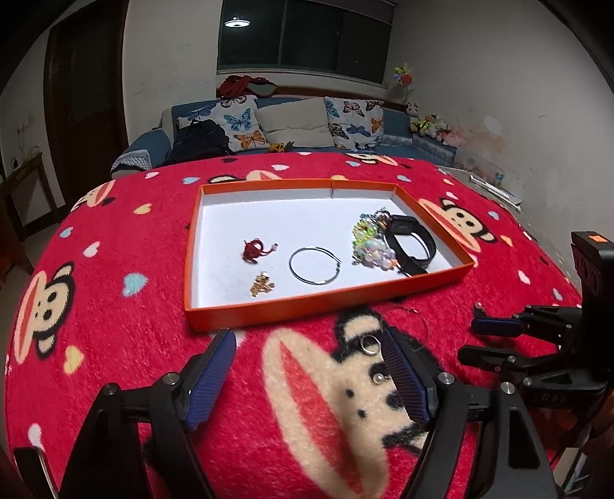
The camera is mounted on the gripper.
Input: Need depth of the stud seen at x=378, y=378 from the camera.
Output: Approx. 15.2cm
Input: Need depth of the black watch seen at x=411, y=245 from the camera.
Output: Approx. 27.9cm
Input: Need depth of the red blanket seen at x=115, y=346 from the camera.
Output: Approx. 14.1cm
